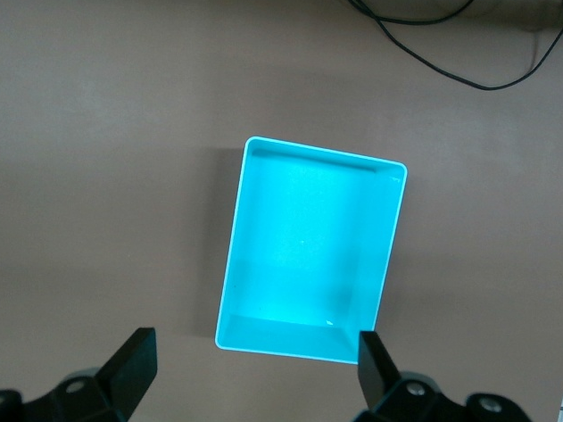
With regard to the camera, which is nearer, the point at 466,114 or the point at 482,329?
the point at 466,114

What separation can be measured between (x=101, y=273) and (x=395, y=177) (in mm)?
515

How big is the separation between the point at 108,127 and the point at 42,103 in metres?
0.107

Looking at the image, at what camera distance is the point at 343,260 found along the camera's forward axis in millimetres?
623

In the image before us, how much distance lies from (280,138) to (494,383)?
637 mm

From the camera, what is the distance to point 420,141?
0.608 meters

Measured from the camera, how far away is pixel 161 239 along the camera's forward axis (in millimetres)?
593

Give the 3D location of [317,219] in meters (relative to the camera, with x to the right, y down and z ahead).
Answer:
(0.063, 0.016, 0.610)

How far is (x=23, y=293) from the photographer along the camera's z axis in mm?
584

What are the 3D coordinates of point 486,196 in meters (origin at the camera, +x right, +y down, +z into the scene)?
(0.378, -0.026, 0.630)

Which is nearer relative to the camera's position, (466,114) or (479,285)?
(466,114)

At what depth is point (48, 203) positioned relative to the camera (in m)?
0.570

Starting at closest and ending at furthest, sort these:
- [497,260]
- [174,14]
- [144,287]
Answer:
1. [174,14]
2. [144,287]
3. [497,260]

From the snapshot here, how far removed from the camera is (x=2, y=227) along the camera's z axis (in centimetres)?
56.9

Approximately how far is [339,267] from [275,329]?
0.517ft

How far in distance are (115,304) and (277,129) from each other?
16.25 inches

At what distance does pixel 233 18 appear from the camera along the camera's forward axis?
559 millimetres

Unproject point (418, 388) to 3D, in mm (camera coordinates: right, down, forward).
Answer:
(41, 53, 102)

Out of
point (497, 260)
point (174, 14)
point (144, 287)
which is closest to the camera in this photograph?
point (174, 14)

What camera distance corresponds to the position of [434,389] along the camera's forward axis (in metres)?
0.103

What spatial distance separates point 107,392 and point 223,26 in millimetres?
575

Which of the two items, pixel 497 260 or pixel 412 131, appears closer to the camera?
pixel 412 131

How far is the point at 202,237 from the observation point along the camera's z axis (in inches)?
23.54
